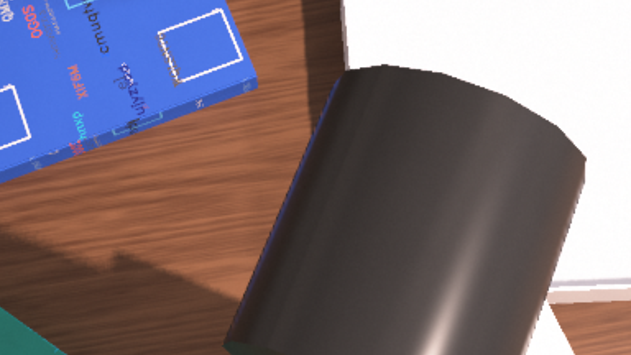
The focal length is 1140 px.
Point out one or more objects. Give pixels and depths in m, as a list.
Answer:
- book (46, 43): 0.704 m
- tray (607, 68): 0.725 m

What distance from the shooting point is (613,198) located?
700 millimetres

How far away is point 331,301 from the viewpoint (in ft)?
0.88

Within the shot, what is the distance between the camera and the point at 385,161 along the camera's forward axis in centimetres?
27.9

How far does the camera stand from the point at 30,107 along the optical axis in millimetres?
691

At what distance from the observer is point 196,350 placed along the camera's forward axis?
66.9 cm

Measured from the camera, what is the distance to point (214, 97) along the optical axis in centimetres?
70.6

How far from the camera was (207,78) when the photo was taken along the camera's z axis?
69.9 centimetres

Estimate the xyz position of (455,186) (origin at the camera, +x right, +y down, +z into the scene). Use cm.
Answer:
(3.3, 0.2, 27.5)

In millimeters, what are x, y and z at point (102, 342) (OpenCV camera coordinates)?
(-125, 97, 669)

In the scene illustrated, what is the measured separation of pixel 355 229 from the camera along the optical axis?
27.4cm
